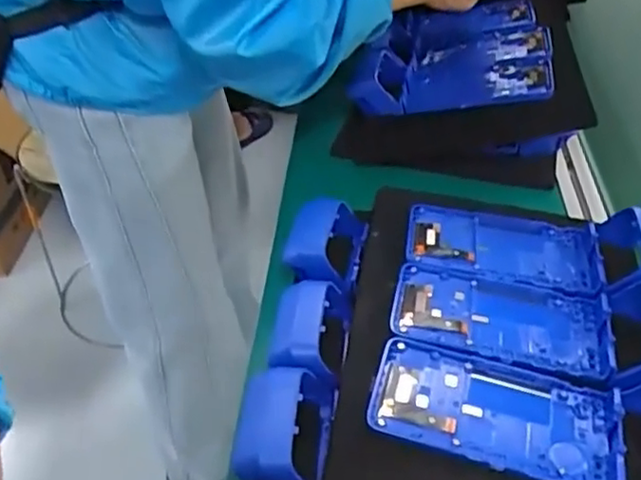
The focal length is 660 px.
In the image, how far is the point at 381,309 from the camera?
20.13 inches

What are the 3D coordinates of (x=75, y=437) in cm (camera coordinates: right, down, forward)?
(-54.9, 44.4, 149.5)

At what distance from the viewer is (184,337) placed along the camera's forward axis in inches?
38.70

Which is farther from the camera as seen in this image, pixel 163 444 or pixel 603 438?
pixel 163 444

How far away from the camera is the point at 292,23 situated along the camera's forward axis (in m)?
0.59

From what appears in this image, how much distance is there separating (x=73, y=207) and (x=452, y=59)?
529 mm

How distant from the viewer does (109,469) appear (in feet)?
4.85

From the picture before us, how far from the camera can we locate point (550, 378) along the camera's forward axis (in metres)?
0.48

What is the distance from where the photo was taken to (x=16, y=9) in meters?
0.70

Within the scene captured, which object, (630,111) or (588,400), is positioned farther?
(630,111)

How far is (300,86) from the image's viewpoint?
2.205ft

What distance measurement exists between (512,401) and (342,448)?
12.8cm

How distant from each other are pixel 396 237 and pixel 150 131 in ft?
1.18

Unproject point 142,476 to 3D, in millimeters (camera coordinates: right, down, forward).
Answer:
(-391, 522, 1464)

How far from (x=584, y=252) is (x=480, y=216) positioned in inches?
3.85

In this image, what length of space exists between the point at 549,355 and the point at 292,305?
203mm

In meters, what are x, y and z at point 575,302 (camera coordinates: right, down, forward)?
(0.211, 0.052, 0.537)

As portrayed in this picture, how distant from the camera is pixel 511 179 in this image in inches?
28.73

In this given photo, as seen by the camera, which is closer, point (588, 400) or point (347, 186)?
point (588, 400)

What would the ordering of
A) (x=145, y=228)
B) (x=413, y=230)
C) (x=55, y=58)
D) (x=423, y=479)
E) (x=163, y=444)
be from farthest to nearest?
(x=163, y=444) > (x=145, y=228) > (x=55, y=58) > (x=413, y=230) > (x=423, y=479)

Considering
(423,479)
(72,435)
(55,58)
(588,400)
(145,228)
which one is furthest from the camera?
(72,435)

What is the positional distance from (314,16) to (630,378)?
0.44m

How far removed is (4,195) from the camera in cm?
155.9
